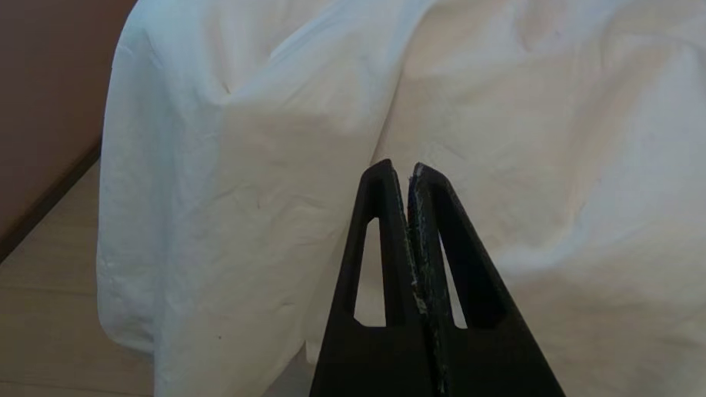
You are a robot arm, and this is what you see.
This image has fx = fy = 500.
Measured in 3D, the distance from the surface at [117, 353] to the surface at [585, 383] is eighty-three centimetres.
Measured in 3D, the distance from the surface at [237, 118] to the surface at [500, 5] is eighteen centimetres.
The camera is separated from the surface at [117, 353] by ninety centimetres.
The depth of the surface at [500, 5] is thirty-one centimetres.
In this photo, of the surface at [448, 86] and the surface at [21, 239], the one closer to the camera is the surface at [448, 86].
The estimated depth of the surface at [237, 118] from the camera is twenty-nine centimetres.
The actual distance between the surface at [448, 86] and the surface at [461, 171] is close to five centimetres.
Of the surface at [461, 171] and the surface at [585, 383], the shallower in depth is the surface at [461, 171].
